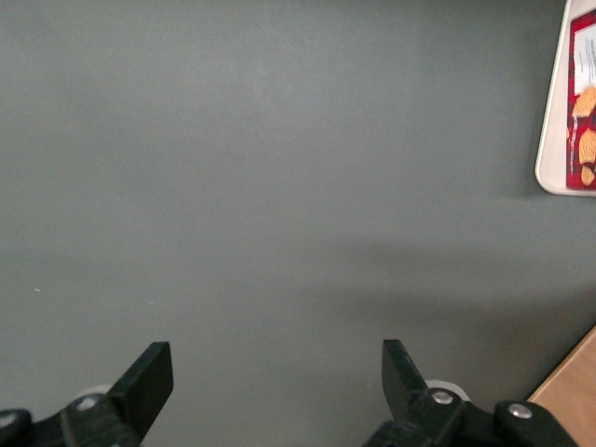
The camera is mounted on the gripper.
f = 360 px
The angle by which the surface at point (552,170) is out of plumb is 89°.
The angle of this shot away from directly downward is 14°.
